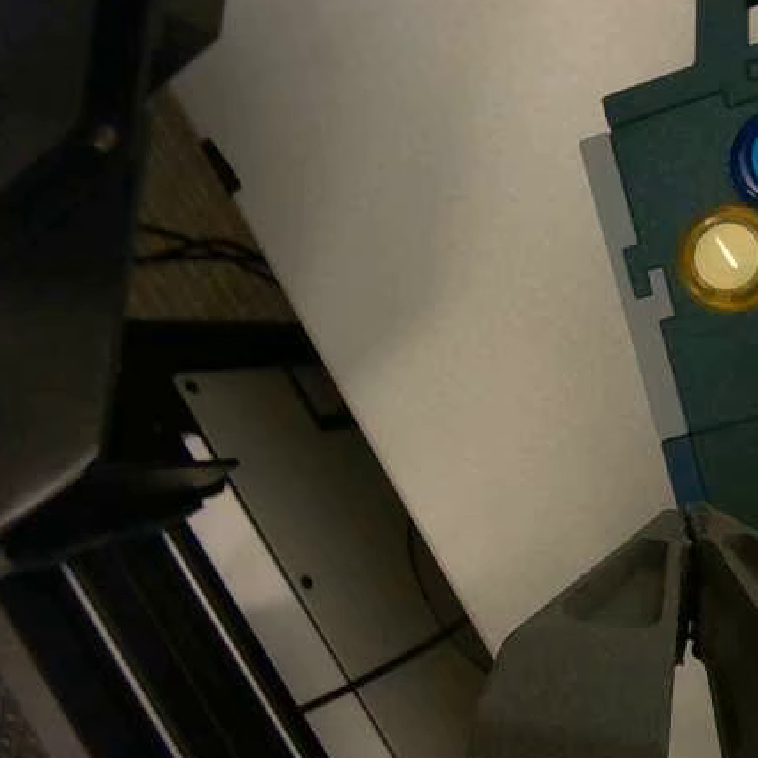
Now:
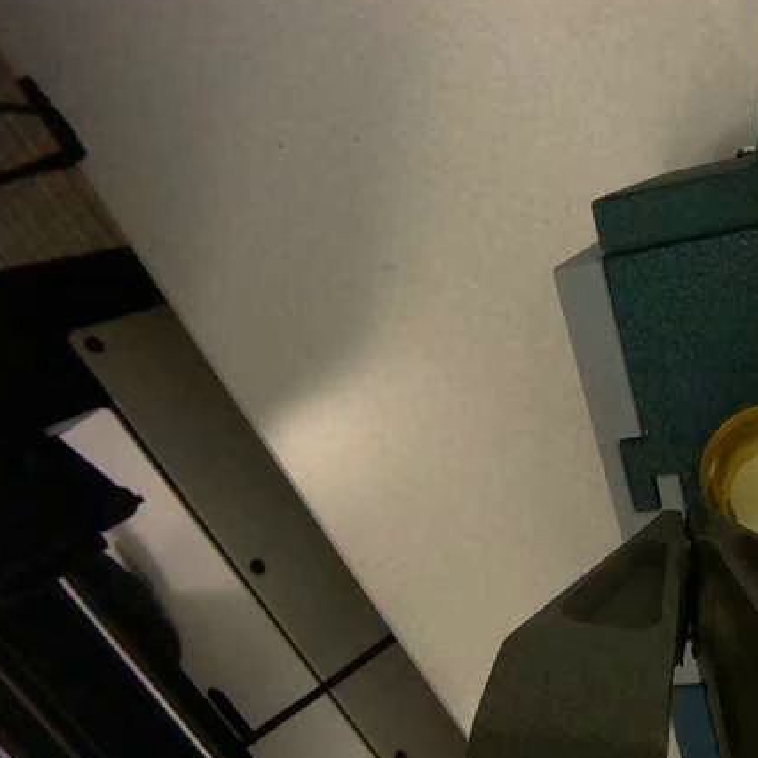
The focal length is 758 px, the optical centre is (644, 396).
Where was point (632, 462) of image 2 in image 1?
[632, 262]
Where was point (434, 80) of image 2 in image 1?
[491, 115]
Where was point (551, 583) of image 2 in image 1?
[572, 495]
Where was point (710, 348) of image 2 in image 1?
[677, 178]
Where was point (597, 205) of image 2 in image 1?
[605, 100]
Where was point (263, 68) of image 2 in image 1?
[375, 117]
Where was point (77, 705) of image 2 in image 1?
[169, 626]
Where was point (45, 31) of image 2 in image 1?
[227, 108]
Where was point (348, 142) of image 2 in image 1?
[430, 161]
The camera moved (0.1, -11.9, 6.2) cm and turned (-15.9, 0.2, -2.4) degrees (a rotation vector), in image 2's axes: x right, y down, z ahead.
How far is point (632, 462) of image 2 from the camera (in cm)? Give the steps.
Same point in image 1: (632, 262)
Lens distortion: small
With the camera's turn undone = (632, 262) rotated by (15.9, -0.2, 2.4) degrees = (639, 27)
Parallax in y = 27 − 462 = -435 px
Pixels from centre = 27 − 396 = -369 px
Depth = (focal length × move down − pixels from centre × move ahead) / parallax = (758 × (-11.9) − (-369) × 6.2) / (-435) = (-9020.2 − (-2287.8)) / (-435) = -6732.4 / (-435) = 15.5 cm
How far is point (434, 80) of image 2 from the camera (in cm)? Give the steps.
Same point in image 1: (491, 115)
Lens distortion: small
With the camera's turn undone = (491, 115) rotated by (15.9, -0.2, 2.4) degrees = (482, -168)
Parallax in y = -168 − 80 = -248 px
Pixels from centre = -168 − 396 = -564 px
Depth = (focal length × move down − pixels from centre × move ahead) / parallax = (758 × (-11.9) − (-564) × 6.2) / (-248) = (-9020.2 − (-3496.8)) / (-248) = -5523.4 / (-248) = 22.3 cm
